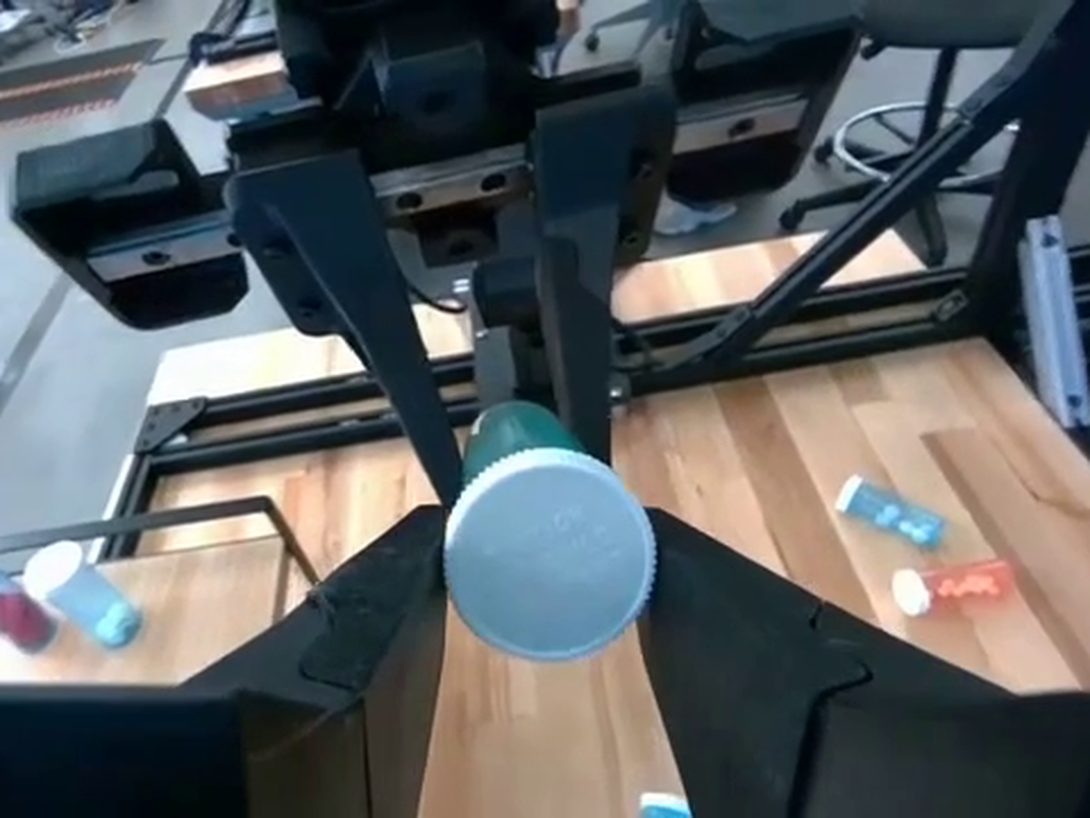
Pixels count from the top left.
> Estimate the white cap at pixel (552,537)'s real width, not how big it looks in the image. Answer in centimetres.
2.6 cm
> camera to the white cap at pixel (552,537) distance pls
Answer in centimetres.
9.0 cm
